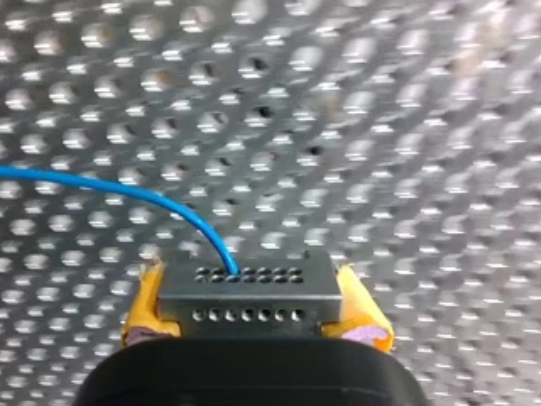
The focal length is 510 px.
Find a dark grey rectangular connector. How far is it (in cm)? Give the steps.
Location: (271, 301)
Opposite edges: (159, 294), (340, 294)
Apparent size = 340 - 159 = 181 px
Actual size ≈ 4.3 cm
Distance = focal length · actual size / apparent size = 510 · 4.3 / 181 = 12.1 cm
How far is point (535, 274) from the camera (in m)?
0.233
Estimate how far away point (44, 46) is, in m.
0.205
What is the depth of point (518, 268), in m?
0.232
